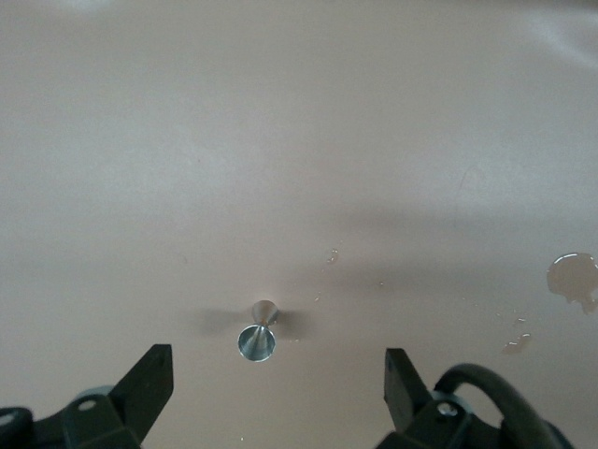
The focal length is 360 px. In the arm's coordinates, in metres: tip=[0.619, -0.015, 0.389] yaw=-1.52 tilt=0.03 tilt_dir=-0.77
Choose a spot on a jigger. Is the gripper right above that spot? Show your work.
Jigger: at (256, 339)
Going straight down, the gripper lands at: (290, 251)
Offset right in the picture ≈ -0.045 m
Offset up in the picture ≈ -0.101 m
Picture right, in the arm's axes = (cos(yaw), sin(yaw)) = (cos(-1.52), sin(-1.52)) = (0.051, -0.999)
Picture up, in the arm's axes = (-sin(yaw), cos(yaw)) = (0.999, 0.051)
Move = offset right × picture right + offset up × picture up = -0.045 × (0.051, -0.999) + (-0.101) × (0.999, 0.051) = (-0.103, 0.040) m
Goal = tip + move = (0.619, -0.015) + (-0.103, 0.040) = (0.516, 0.025) m
Length of the move = √((-0.103)² + 0.040²) = 0.110 m
Lined up (within 0.02 m)? 0.110 ≥ 0.02, so no
